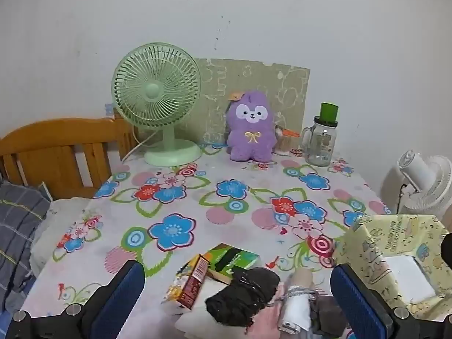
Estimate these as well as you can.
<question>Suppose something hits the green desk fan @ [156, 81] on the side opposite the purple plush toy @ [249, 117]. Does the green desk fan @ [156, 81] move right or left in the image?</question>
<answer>Right</answer>
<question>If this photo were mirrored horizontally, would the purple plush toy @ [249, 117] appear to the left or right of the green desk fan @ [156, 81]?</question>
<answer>Left</answer>
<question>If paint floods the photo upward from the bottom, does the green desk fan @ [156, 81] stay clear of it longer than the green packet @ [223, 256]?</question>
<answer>Yes</answer>
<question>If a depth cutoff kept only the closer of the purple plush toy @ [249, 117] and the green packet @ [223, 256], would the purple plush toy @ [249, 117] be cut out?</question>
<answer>Yes</answer>
